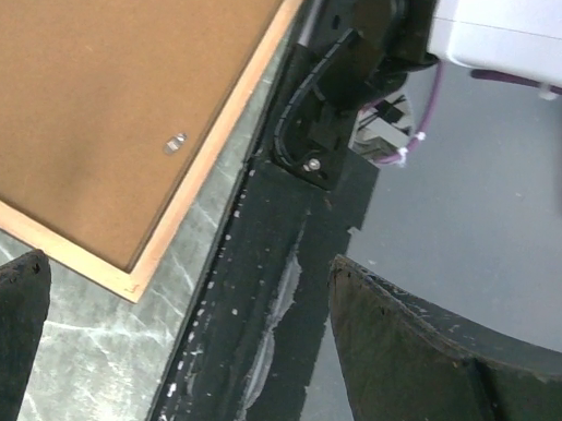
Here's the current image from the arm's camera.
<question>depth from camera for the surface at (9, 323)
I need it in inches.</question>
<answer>about 4.3 in</answer>
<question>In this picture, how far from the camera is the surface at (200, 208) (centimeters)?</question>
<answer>about 36.8 cm</answer>
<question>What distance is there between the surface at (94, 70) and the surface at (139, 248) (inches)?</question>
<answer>about 5.2 in</answer>
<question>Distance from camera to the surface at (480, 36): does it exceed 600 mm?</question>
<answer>no</answer>
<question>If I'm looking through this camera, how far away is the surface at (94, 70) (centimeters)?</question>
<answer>about 32.3 cm</answer>
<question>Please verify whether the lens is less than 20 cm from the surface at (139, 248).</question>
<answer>no</answer>
